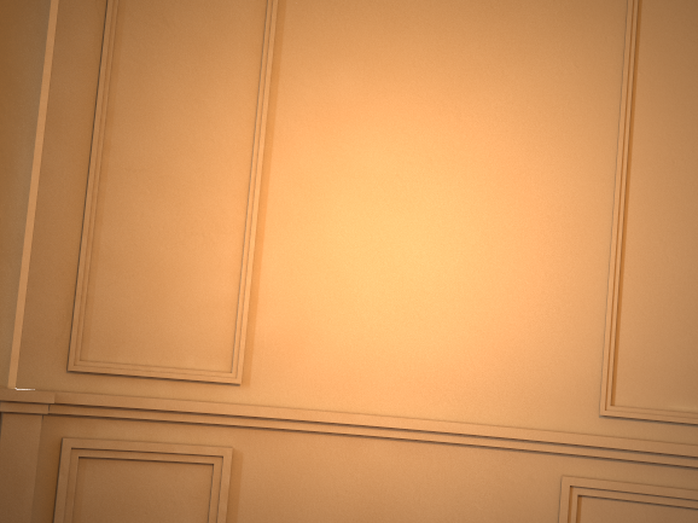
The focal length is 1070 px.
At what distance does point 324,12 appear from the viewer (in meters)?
4.69

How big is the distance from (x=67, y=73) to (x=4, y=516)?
1.76 m

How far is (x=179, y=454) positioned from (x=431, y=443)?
1057 mm

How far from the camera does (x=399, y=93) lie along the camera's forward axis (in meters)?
4.69

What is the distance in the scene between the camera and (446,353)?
4573mm

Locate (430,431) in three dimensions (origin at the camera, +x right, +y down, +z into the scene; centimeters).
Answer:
(35, 72, 452)

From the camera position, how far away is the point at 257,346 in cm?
453

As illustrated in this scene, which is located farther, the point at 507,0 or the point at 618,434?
the point at 507,0

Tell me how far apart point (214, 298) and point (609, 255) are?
5.50 ft

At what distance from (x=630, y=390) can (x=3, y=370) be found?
100 inches

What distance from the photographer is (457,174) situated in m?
4.65

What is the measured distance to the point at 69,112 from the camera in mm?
4357

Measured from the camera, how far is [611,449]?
4395 mm

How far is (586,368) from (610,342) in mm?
151

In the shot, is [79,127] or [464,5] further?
[464,5]

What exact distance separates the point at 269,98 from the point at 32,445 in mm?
1728

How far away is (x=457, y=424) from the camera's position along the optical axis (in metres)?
4.49

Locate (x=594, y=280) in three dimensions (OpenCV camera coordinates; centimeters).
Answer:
(104, 8, 451)

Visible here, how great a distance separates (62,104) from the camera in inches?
171

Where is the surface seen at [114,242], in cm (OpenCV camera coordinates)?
(-96, -8, 440)
